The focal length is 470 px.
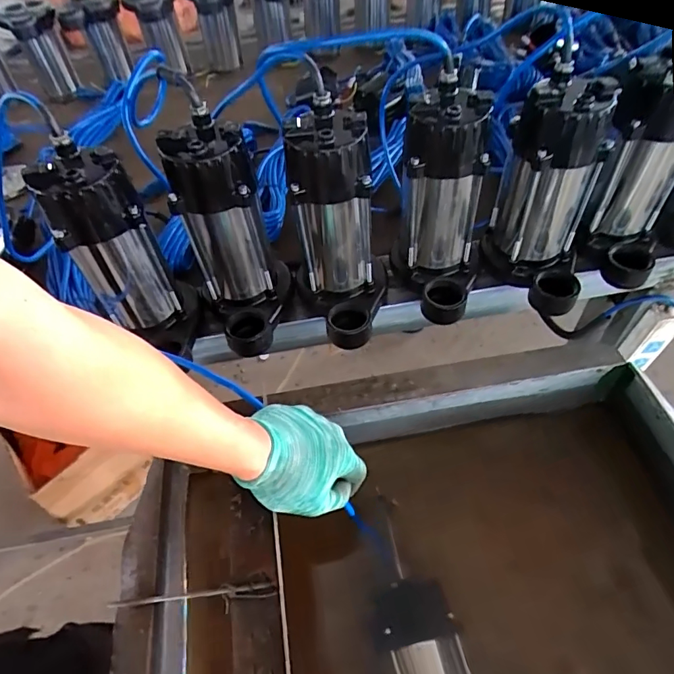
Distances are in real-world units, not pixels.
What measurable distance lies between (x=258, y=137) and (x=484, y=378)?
0.701 meters

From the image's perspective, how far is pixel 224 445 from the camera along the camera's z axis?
0.363m

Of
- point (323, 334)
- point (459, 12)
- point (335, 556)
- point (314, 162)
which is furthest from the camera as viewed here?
point (459, 12)

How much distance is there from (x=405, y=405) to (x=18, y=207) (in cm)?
85.3

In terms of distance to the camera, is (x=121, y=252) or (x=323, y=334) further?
(x=323, y=334)

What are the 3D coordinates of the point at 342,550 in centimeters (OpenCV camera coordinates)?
(0.7, 26.4, 58.2)

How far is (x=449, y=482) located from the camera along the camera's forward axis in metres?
0.628

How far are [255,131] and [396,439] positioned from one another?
704 mm

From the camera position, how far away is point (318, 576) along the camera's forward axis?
1.857 feet

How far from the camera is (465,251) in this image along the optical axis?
61.4cm

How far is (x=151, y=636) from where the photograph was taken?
41.3 centimetres

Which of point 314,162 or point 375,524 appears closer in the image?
point 314,162

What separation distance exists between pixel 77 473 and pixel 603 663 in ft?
3.718

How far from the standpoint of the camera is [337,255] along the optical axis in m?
0.620

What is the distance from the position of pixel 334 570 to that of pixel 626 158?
615 mm

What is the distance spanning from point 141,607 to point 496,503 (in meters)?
0.425

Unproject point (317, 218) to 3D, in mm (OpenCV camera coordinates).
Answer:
(-22, -137, 543)

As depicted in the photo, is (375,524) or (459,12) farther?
(459,12)

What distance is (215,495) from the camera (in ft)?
2.094

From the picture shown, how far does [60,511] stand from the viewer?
1.154 metres

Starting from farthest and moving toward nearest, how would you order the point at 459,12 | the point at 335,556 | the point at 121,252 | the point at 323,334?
the point at 459,12
the point at 323,334
the point at 335,556
the point at 121,252

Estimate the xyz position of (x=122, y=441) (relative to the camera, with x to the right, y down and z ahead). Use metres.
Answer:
(-0.141, 0.069, 0.310)

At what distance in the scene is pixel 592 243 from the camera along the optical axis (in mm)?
654
